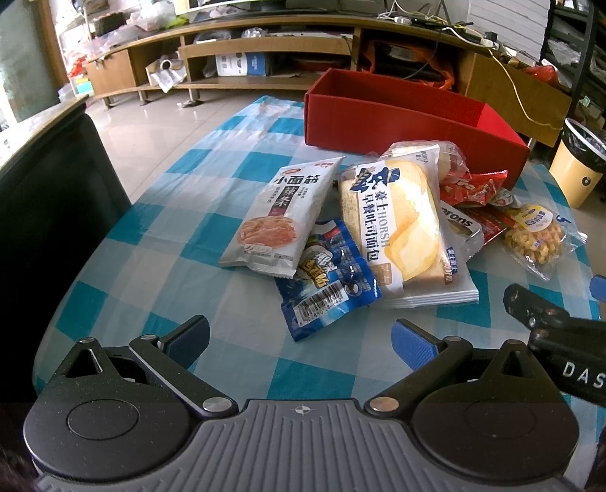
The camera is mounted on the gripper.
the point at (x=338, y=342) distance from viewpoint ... 0.194 metres
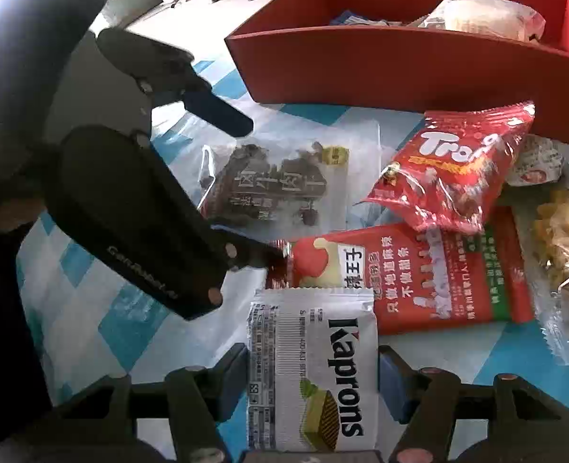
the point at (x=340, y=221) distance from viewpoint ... 0.201 metres
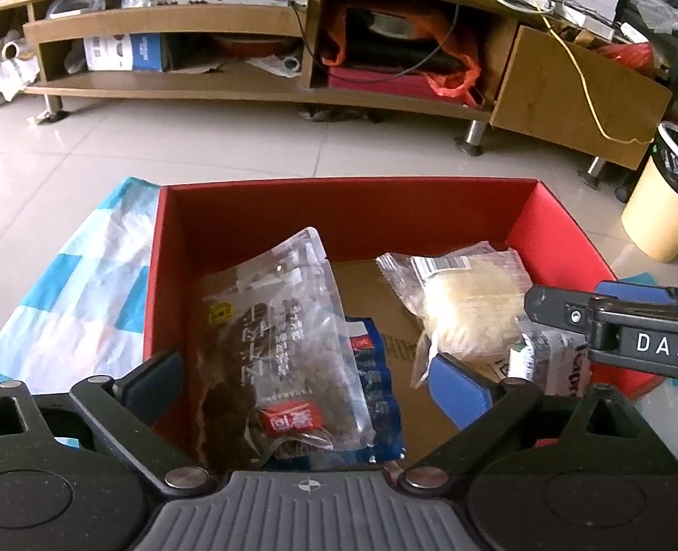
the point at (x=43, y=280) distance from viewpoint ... 0.248 metres
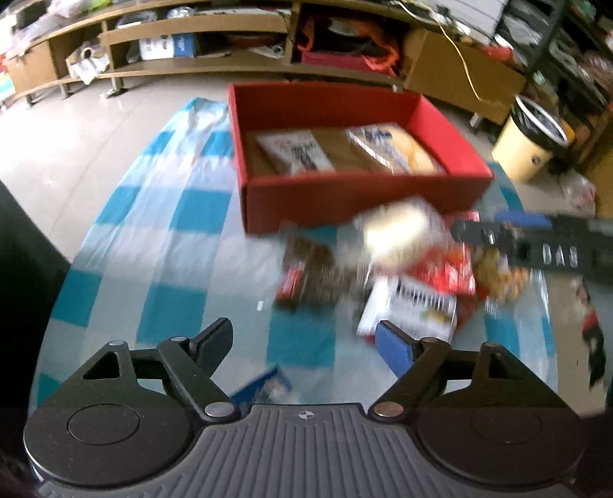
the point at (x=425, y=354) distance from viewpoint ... 0.087 metres
